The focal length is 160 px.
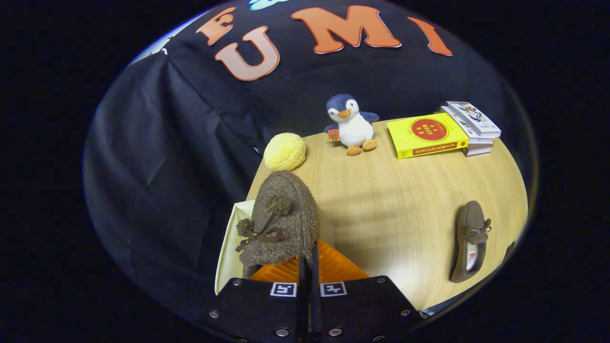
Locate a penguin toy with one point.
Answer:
[351, 125]

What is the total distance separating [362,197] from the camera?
40.2 cm

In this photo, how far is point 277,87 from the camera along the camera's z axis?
1.995ft

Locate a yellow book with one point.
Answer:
(426, 136)

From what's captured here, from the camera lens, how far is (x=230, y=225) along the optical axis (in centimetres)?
30.3

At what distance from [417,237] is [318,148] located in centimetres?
49.0

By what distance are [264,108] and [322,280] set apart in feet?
2.855

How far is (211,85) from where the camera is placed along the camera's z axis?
0.596 m

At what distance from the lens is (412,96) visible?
0.480m

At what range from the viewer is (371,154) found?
486 mm

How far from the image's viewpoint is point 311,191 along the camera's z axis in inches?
19.20

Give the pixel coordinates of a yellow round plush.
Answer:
[285, 151]

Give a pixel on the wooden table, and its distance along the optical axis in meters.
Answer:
(395,205), 0.349 meters

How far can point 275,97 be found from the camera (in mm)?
666

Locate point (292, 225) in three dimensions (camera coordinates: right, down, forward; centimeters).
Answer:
(-1.5, 4.7, 12.9)

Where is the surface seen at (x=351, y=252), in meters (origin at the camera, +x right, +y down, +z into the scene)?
(0.098, 0.203, 0.324)

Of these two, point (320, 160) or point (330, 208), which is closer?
point (330, 208)

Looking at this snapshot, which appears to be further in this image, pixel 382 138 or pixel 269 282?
pixel 382 138

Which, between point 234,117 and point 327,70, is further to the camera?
point 234,117

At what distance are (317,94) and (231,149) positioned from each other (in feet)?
2.121

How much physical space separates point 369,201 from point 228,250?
0.371m

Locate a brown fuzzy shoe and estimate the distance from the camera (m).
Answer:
(286, 219), 0.135 m
